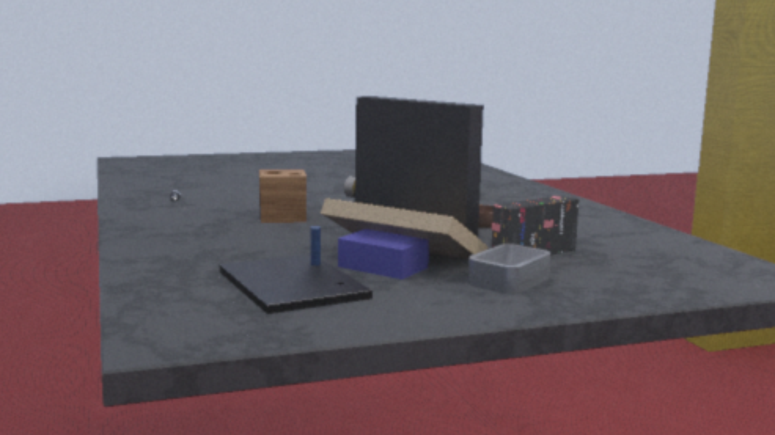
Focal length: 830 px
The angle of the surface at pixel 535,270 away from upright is 1°.
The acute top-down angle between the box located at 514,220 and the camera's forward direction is 54°.
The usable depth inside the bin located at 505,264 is 0.9 inches.
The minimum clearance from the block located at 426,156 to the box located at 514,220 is 1.3 inches.
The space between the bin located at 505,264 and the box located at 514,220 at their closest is 0.7 inches.
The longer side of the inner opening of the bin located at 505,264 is 2.9 inches.
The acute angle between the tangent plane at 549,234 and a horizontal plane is 90°.
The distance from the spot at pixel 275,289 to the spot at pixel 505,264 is 10.4 inches.
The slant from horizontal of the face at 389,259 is 90°.
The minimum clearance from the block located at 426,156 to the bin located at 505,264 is 2.7 inches.
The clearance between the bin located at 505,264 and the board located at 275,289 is 4.4 inches.
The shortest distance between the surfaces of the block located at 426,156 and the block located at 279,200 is 3.1 inches.
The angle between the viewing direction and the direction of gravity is 77°.
